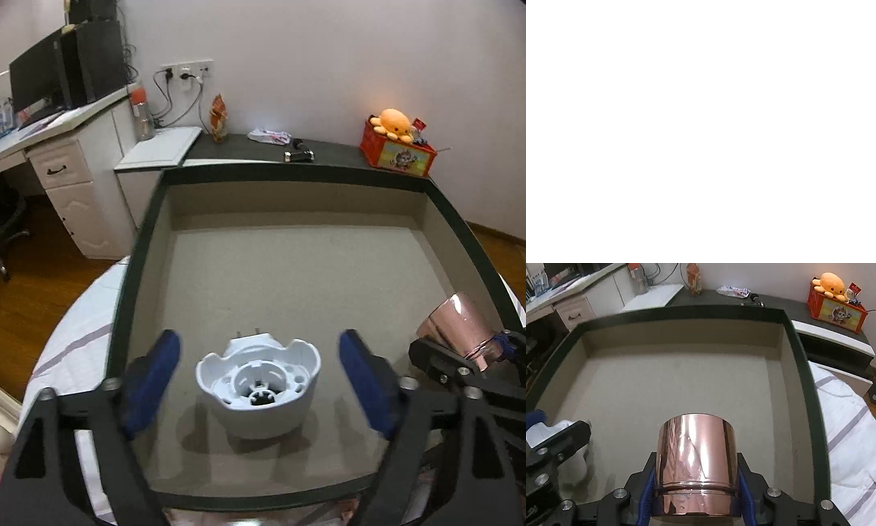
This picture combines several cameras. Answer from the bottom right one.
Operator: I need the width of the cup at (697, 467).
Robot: 4.3 centimeters
